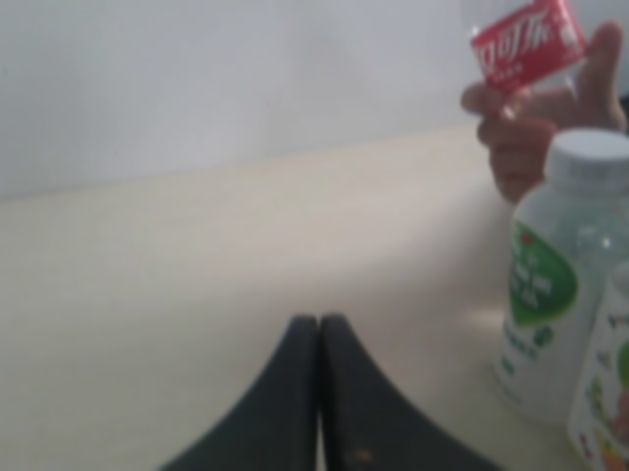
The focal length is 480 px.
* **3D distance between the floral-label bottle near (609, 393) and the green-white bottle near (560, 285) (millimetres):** 55
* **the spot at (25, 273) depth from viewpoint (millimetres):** 496
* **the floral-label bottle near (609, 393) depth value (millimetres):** 235
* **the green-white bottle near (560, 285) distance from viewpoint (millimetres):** 247
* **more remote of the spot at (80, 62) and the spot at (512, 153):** spot at (80, 62)
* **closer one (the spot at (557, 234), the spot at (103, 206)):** spot at (557, 234)
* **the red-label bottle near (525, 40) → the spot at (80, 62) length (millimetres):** 512
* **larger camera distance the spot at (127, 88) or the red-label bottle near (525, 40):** spot at (127, 88)
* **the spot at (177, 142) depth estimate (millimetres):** 664
